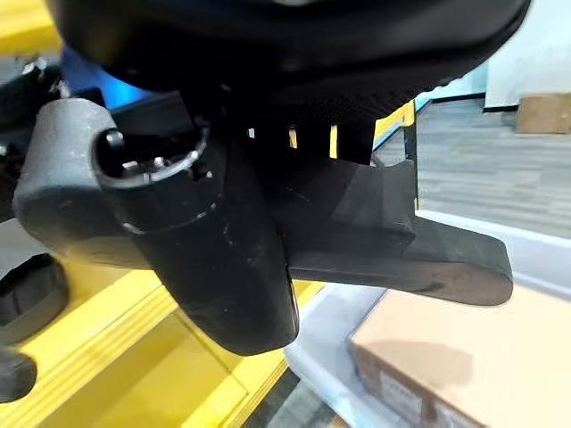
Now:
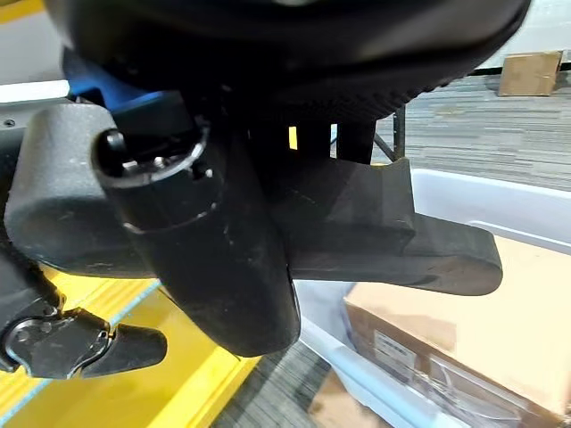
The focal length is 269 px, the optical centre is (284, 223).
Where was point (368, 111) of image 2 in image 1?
on the gripper
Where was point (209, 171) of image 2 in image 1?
on the gripper
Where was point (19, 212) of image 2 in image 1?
moved
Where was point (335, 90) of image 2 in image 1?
on the gripper
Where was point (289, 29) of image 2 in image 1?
on the gripper
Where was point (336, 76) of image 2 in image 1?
on the gripper
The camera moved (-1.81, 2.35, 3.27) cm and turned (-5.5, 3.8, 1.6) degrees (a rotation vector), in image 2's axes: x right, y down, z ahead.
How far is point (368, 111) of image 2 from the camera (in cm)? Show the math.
Match in image 1: it moves with the camera, so can't triangulate
Depth ≈ 6.7 cm
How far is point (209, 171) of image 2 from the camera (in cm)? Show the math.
Match in image 1: it moves with the camera, so can't triangulate
Depth ≈ 5.3 cm
